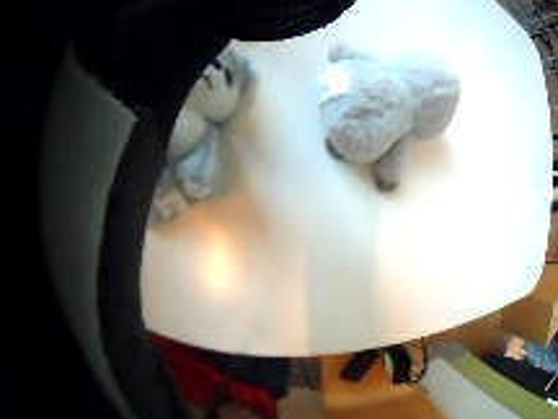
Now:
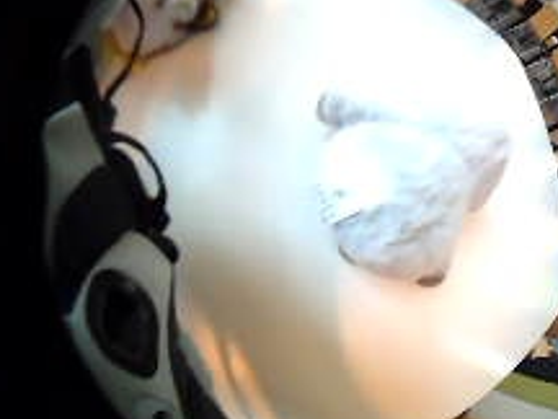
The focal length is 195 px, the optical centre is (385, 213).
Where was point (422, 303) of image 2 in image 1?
[372, 213]
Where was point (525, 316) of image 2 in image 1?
[479, 281]
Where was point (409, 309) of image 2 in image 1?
[361, 212]
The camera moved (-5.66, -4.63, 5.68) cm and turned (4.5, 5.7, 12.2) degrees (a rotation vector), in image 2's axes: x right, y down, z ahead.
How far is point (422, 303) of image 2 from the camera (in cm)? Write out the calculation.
Same point in image 1: (372, 213)
Lens distortion: too large to triangulate
Depth by eye ≈ 13.3 cm
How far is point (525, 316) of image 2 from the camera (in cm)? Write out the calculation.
Same point in image 1: (479, 281)
Lens distortion: too large to triangulate
Depth by eye ≈ 20.1 cm
